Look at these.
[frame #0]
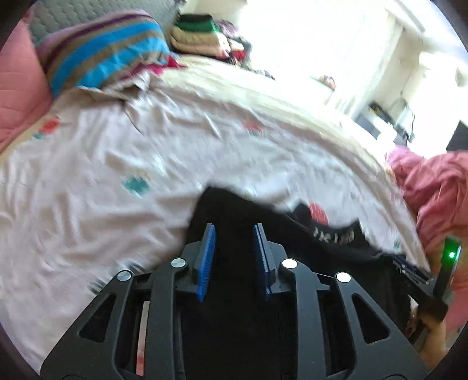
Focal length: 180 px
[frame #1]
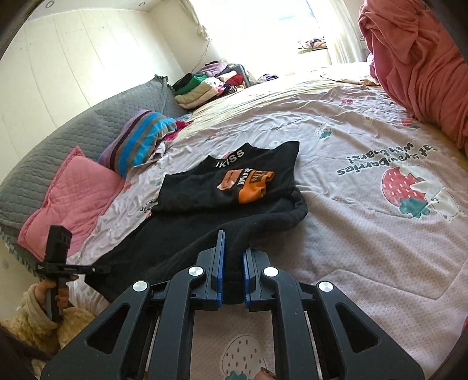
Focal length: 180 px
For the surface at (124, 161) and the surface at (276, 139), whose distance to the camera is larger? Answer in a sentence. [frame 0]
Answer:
Between the surface at (276, 139) and the surface at (124, 161), the one that lies farther from the camera is the surface at (276, 139).
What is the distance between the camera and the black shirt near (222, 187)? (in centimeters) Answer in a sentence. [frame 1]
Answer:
In camera coordinates, the black shirt near (222, 187) has a depth of 40.6 centimetres.
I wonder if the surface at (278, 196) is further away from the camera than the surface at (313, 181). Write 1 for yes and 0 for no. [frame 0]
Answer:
0
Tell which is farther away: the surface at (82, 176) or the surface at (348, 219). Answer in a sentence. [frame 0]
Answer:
Between the surface at (82, 176) and the surface at (348, 219), the object deeper in the scene is the surface at (348, 219).
